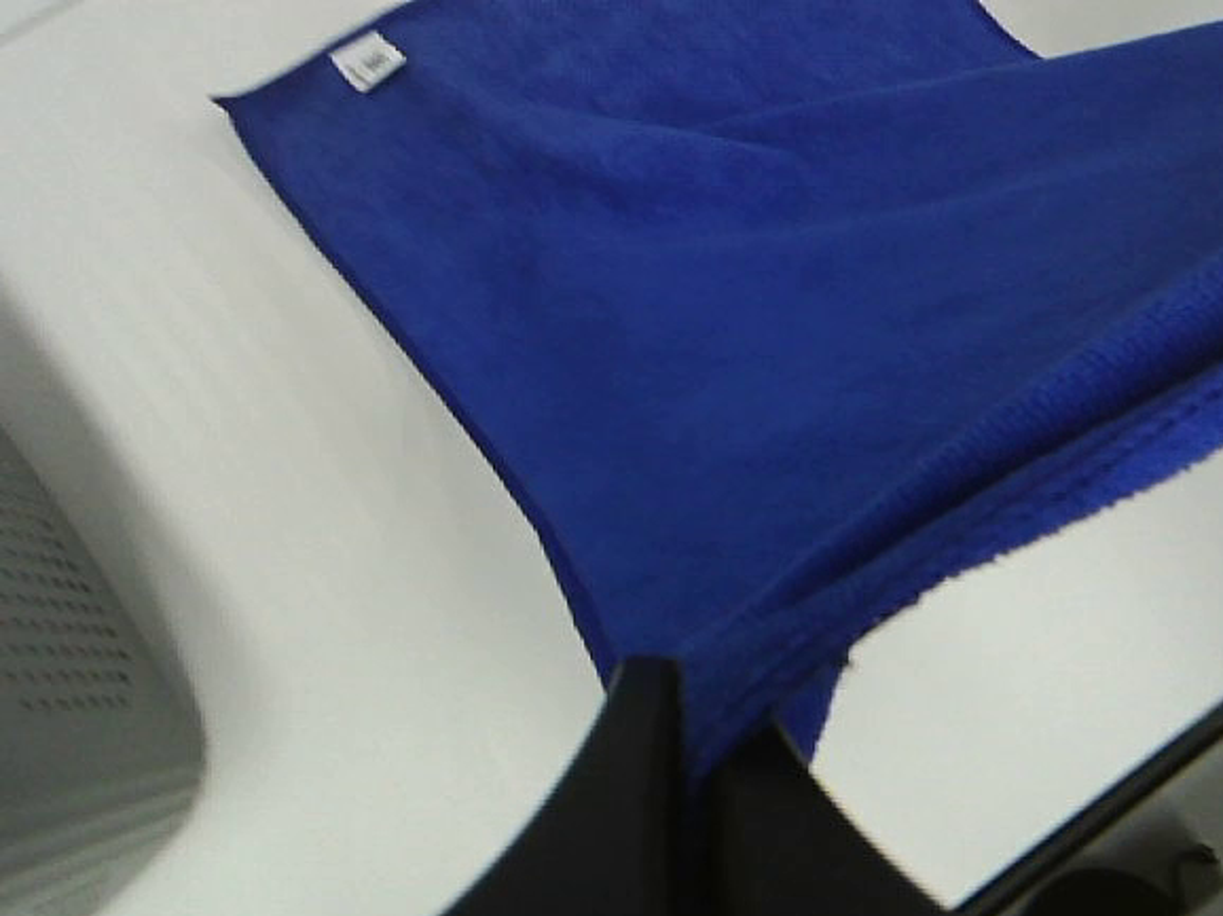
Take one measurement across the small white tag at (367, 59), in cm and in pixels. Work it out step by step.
Real span ≈ 2.6 cm
Opposite edges: (345, 76), (389, 43)
Span in pixels = √((389 − 345)² + (76 − 43)²) = 55 px
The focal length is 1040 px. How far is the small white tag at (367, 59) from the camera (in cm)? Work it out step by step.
Depth = focal length × real span / span in pixels = 1040 × 2.6 / 55 = 49.2 cm
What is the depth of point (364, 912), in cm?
42.0
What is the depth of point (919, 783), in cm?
42.4
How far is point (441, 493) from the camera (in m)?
0.456
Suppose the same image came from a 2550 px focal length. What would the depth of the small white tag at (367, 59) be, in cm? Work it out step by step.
Depth = focal length × real span / span in pixels = 2550 × 2.6 / 55 = 120.5 cm
